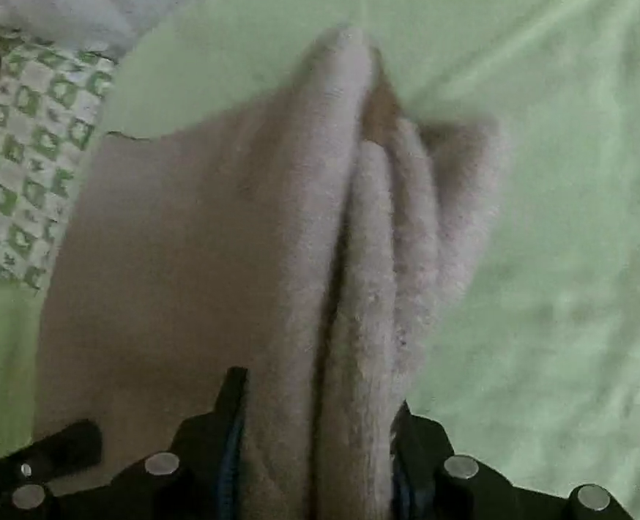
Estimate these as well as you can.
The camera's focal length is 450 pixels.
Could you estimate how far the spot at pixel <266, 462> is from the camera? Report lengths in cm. Depth: 9.6 centimeters.
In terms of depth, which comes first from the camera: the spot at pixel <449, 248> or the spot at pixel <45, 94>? That would be the spot at pixel <449, 248>.
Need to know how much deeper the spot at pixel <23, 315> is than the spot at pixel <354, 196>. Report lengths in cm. 39.0 centimeters.
